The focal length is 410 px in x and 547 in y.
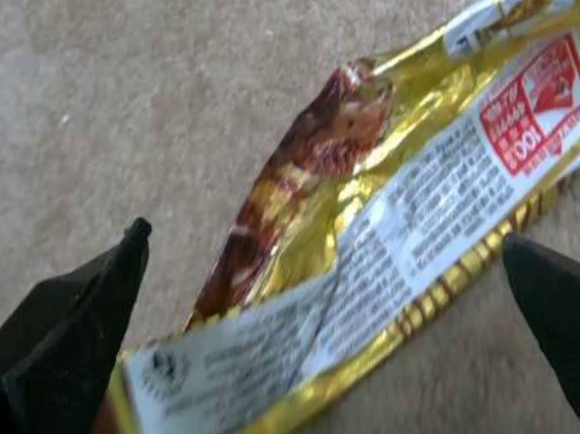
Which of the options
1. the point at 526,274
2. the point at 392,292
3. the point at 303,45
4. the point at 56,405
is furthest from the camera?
the point at 303,45

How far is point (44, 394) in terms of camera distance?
2.98 inches

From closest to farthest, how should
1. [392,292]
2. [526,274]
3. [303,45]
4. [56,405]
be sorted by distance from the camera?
[56,405]
[526,274]
[392,292]
[303,45]

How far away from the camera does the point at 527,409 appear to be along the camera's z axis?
12.3 cm

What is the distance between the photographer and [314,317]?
13.7 centimetres

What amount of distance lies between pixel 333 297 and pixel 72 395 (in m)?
0.082

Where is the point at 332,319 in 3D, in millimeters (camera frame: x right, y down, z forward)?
(14, 26, 138)

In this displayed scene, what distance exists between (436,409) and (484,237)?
0.045 metres

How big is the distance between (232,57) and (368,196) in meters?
0.090

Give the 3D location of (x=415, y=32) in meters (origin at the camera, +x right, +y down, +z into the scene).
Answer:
(0.053, -0.058, 0.176)

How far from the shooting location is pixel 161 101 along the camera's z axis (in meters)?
0.198

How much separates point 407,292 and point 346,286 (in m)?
0.020

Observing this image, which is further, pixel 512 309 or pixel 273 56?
pixel 273 56

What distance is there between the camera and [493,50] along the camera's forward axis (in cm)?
13.6

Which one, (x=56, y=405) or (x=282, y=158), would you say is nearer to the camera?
(x=56, y=405)

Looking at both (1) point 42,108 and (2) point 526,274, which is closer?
(2) point 526,274

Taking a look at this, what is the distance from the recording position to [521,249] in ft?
0.360

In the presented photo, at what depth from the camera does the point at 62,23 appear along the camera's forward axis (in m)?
0.231

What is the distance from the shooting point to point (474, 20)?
0.433 ft

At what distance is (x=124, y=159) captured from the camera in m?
0.192

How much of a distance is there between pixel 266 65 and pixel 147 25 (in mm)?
70

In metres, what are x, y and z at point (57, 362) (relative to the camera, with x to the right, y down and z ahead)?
(-0.045, 0.021, 0.080)

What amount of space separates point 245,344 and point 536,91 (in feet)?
0.375
